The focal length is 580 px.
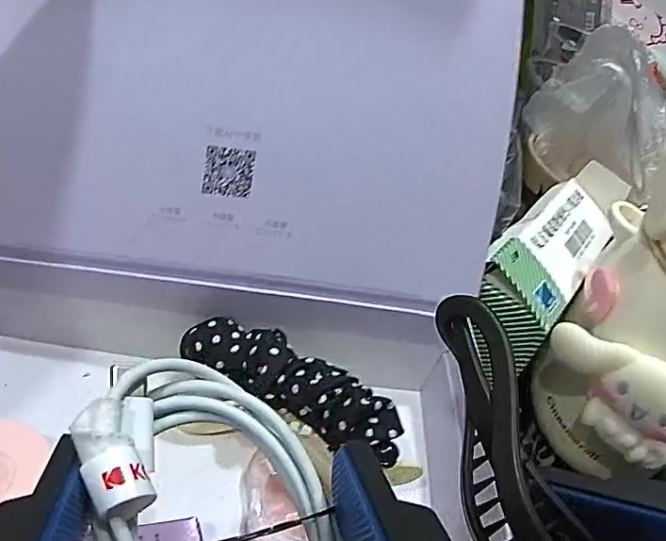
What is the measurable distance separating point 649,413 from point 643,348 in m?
0.026

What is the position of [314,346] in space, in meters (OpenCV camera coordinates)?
(-0.008, 0.033, 0.248)

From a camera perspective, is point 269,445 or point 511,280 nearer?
point 269,445

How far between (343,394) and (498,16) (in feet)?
0.528

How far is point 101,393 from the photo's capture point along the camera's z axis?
0.782 feet

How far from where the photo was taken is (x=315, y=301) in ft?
0.764

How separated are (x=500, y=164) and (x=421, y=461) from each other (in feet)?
0.443

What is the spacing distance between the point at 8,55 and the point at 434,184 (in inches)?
7.03

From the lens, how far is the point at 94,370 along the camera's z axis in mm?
245

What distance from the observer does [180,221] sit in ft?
0.719

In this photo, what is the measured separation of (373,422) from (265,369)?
0.046m

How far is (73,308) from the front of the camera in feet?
0.759

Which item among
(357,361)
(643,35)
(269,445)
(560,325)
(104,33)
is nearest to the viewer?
(269,445)

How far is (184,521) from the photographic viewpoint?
0.636 ft

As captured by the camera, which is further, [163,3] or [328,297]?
[328,297]

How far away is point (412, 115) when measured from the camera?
0.721 feet

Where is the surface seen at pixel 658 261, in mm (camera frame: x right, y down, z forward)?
(133, -5, 208)

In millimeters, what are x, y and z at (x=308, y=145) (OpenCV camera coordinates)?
(-8, -48, 218)

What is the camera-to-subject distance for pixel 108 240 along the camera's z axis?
21.7cm

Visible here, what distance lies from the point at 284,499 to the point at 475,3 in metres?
0.212

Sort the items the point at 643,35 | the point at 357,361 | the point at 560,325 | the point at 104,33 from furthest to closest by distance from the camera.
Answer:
the point at 643,35 > the point at 357,361 > the point at 560,325 > the point at 104,33

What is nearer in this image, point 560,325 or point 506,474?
point 506,474

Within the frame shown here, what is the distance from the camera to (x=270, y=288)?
23.1 cm
